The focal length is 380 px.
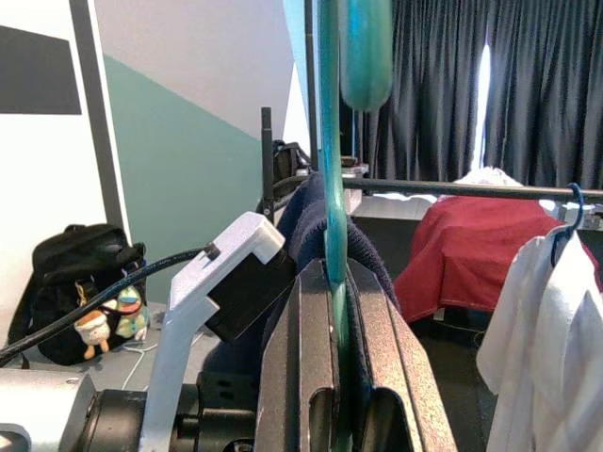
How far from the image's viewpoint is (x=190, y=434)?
6.65 inches

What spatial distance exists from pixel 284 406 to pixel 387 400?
0.056 feet

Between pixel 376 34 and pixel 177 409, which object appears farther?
pixel 177 409

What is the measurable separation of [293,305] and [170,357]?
3.79 inches

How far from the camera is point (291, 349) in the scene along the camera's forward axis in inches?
2.72

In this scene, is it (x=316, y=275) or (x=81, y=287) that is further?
(x=81, y=287)

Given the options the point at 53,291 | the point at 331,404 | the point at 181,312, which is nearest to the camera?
the point at 331,404

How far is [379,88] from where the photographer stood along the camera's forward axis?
0.267ft

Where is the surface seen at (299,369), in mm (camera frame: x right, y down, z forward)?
(0, 25, 65)

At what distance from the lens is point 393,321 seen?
75mm

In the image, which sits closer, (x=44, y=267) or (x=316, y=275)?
(x=316, y=275)

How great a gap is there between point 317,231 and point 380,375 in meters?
0.055

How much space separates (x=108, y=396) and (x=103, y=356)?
3.085 ft

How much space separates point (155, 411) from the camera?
0.157 meters

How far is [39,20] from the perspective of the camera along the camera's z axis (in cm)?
98.1

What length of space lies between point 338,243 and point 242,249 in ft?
0.233

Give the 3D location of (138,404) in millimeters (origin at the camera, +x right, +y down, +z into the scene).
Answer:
(-74, 81, 173)

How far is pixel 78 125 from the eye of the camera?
108.6 centimetres

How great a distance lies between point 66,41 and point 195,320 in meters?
1.201

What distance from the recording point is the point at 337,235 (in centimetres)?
8.8

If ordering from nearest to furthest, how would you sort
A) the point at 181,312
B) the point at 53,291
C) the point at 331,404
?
the point at 331,404 < the point at 181,312 < the point at 53,291

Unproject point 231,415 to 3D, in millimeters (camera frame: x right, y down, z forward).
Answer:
(-32, 87, 174)

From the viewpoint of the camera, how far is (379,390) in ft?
0.208
